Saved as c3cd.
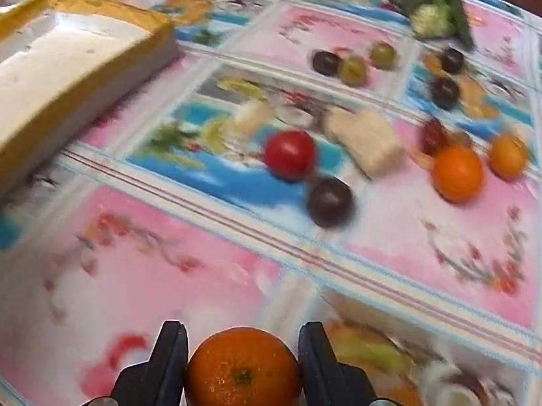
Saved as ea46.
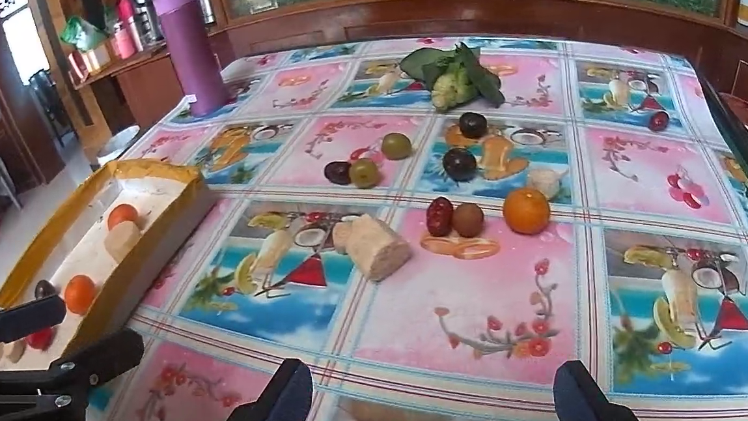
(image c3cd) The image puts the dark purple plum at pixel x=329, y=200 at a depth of 20 cm.
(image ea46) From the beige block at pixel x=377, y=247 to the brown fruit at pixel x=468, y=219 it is 7 cm.
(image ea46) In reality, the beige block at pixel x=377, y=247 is 4 cm wide.
